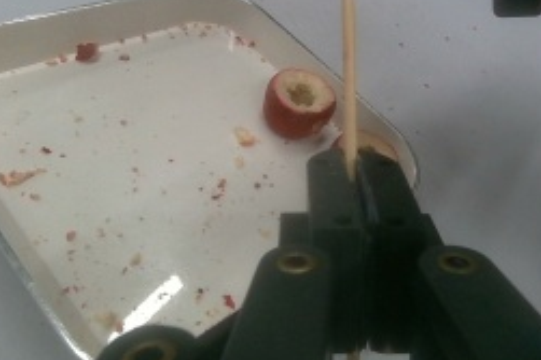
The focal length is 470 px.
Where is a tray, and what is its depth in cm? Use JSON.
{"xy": [130, 201], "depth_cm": 16.3}
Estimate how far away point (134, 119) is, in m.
0.19
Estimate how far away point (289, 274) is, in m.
0.07
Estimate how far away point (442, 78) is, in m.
0.28
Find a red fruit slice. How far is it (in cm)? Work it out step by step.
Location: (298, 104)
Opposite edges: (266, 89), (328, 119)
Size in pixels = √((328 - 266)² + (119 - 89)²) = 69 px
Real size ≈ 2.9 cm
Depth = focal length × real size / size in pixels = 470 × 2.9 / 69 = 19.8 cm
